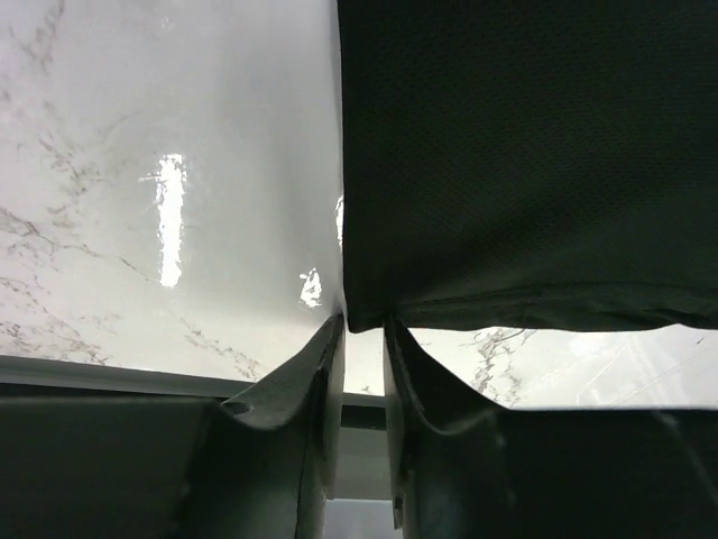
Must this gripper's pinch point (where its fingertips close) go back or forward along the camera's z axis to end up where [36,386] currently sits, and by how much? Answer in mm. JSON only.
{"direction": "forward", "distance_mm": 24}

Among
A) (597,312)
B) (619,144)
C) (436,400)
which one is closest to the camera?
(436,400)

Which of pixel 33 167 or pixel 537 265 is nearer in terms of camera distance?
pixel 33 167

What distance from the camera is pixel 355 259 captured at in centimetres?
12.5

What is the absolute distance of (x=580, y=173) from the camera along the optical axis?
0.11 m

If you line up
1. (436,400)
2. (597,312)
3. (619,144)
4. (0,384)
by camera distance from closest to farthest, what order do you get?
(436,400) → (619,144) → (597,312) → (0,384)

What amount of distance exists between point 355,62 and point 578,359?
6.03 inches

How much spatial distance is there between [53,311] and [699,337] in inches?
9.21

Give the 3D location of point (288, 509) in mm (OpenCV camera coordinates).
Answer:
(-11, 34, 62)

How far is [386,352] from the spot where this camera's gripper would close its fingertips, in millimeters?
27

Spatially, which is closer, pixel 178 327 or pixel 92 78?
pixel 92 78

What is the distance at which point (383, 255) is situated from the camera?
0.12 metres

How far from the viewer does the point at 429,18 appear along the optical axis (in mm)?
79

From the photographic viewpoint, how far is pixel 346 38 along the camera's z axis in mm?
81

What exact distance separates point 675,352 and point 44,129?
22.4cm

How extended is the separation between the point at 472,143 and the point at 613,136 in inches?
1.28

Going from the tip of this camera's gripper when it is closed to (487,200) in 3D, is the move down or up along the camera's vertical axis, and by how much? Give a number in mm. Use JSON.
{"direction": "up", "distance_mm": 37}

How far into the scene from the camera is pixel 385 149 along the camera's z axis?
0.10 metres

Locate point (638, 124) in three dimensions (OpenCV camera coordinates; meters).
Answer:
(0.062, -0.033, 0.098)

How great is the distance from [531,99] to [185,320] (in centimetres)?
12.0

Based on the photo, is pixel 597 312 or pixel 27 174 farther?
pixel 597 312

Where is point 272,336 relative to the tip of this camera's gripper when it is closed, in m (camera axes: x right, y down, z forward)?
(-0.031, 0.004, 0.006)

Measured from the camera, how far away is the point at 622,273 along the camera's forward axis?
13.6 cm

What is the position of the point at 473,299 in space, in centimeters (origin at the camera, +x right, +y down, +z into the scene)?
(3.5, 0.9, 14.2)

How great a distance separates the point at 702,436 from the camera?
0.107 ft

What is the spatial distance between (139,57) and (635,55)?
0.10 meters

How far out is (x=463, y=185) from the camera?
4.25 inches
